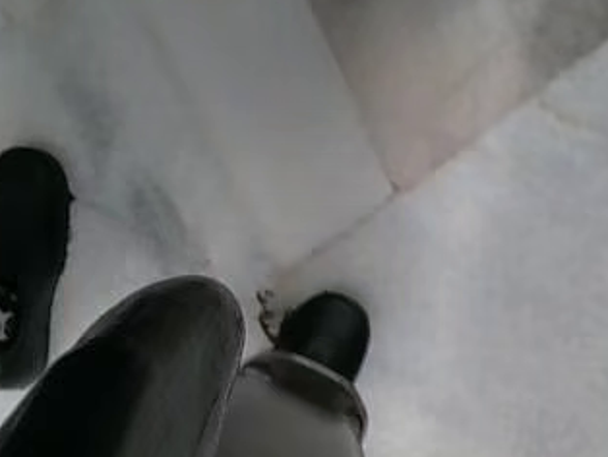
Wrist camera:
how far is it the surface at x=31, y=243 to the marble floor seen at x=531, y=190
38 cm
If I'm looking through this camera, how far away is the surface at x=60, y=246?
62 cm
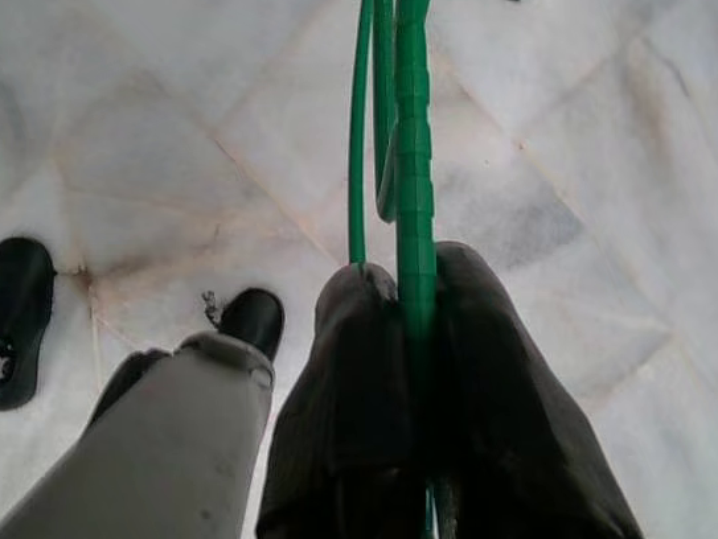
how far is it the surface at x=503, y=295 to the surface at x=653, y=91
70 cm
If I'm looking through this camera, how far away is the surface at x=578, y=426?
6 cm
